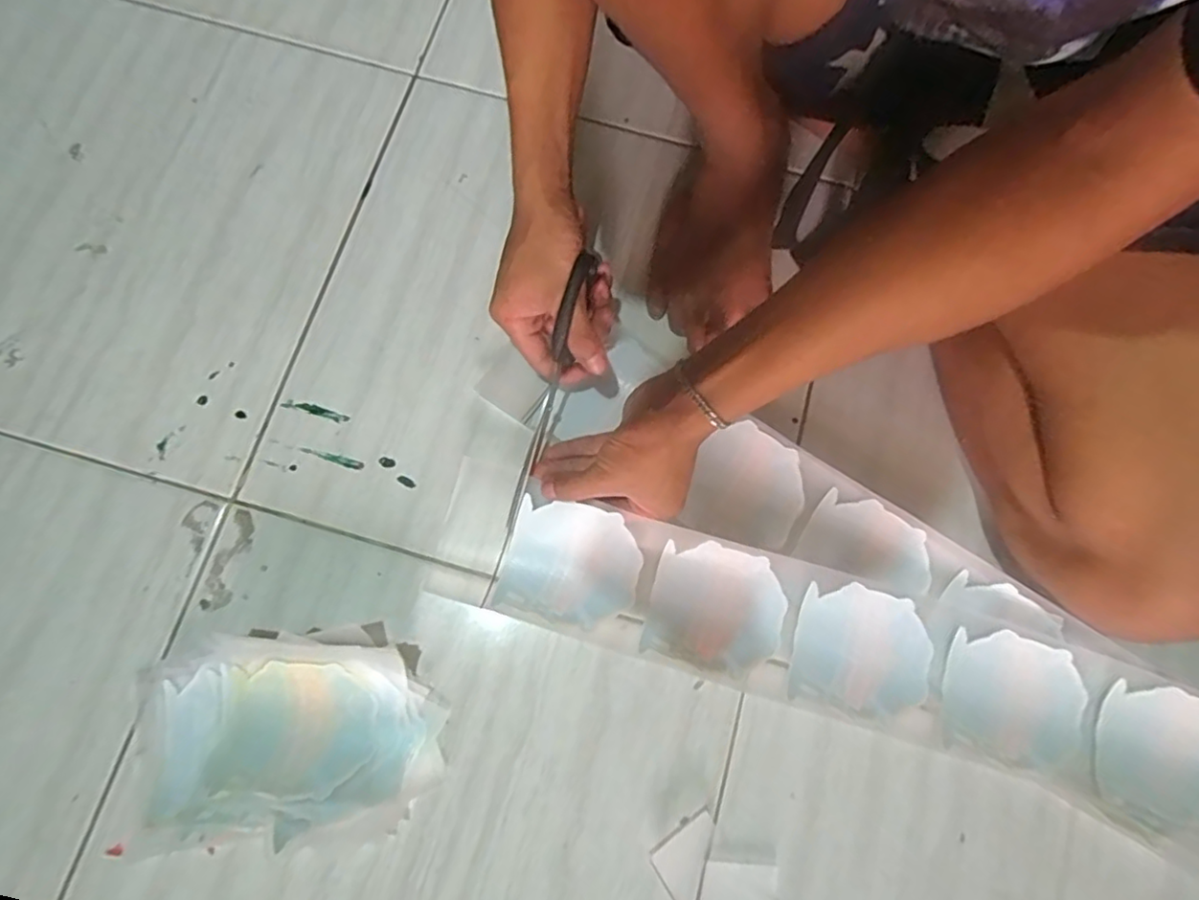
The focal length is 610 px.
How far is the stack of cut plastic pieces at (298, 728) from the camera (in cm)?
40.3
